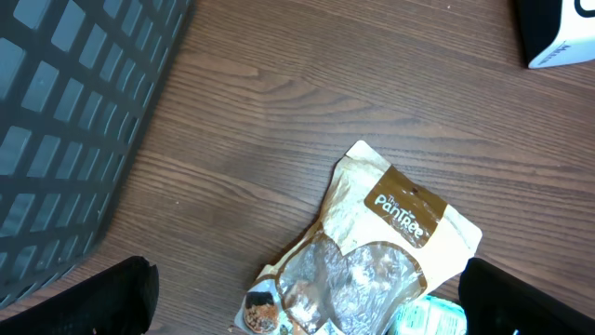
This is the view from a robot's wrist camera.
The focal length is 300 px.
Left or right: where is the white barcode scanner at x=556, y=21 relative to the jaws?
right
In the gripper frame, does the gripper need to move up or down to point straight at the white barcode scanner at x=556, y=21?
up
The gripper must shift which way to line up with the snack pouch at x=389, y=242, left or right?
right
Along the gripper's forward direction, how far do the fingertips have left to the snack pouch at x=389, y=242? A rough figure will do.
~16cm
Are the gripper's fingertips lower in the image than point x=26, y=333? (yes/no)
no
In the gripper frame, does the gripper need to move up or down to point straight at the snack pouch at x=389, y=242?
down
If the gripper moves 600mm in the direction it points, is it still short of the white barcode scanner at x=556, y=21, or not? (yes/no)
no
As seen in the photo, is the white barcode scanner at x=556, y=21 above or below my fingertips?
above
